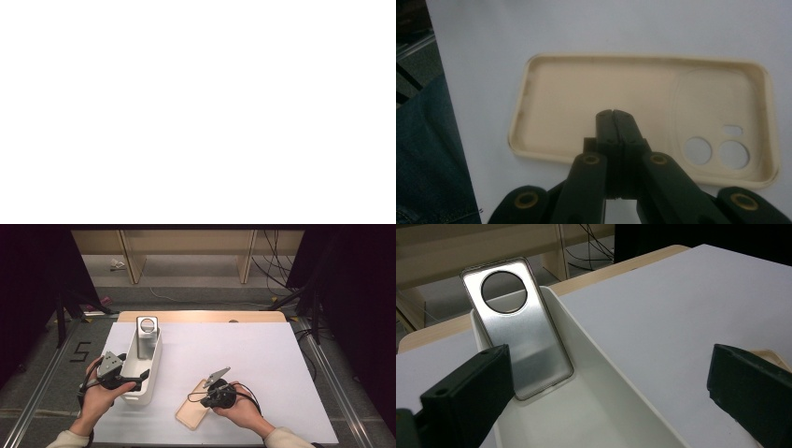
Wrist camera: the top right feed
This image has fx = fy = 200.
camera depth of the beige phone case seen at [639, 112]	14 cm.
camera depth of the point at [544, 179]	14 cm.
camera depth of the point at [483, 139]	16 cm.
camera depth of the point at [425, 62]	102 cm.
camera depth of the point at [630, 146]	8 cm.
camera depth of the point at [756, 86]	13 cm.
